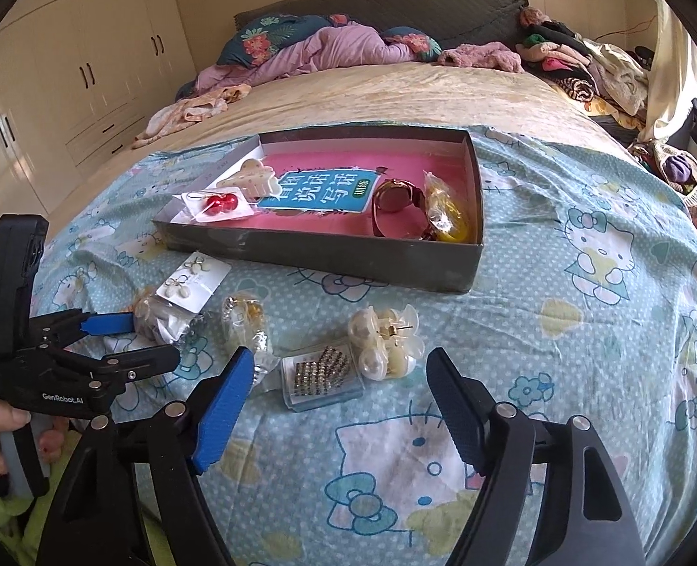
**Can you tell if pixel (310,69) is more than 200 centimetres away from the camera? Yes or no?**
No.

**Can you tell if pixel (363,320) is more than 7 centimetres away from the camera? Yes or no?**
Yes.

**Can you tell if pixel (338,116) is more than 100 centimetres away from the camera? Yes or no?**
No.

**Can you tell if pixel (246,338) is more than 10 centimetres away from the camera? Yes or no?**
Yes.

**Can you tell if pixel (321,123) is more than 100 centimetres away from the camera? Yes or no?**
No.

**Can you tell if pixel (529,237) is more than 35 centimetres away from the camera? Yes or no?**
No.

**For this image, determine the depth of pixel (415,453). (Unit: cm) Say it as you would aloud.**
Thirteen centimetres.

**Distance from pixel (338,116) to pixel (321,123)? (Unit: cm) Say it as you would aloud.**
Seven centimetres.

